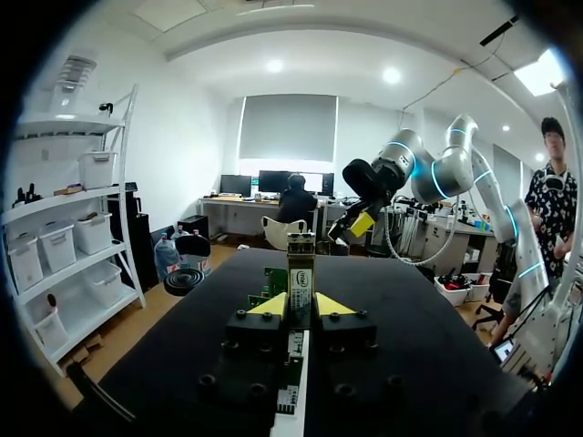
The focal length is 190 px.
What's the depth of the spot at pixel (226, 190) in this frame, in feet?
About 10.3 ft
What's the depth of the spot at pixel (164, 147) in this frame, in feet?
About 5.8 ft
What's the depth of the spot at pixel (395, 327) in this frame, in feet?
About 1.1 ft
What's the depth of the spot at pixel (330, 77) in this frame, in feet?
About 7.2 ft
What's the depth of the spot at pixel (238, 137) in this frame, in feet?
About 9.9 ft
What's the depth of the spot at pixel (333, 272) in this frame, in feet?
About 1.9 ft
